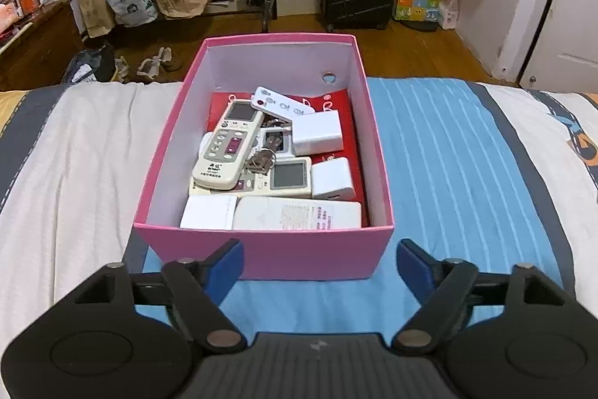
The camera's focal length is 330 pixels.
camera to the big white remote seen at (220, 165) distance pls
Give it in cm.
Roughly 34.6 cm from the viewpoint.

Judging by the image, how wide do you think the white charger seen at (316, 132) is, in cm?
5.7 cm wide.

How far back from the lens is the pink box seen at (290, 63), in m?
0.436 m.

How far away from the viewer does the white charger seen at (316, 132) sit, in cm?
About 36.9 cm from the camera.

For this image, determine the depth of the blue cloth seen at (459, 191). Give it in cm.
Maybe 36.9 cm.

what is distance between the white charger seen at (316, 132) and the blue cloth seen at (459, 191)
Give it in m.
Approximately 0.187 m.

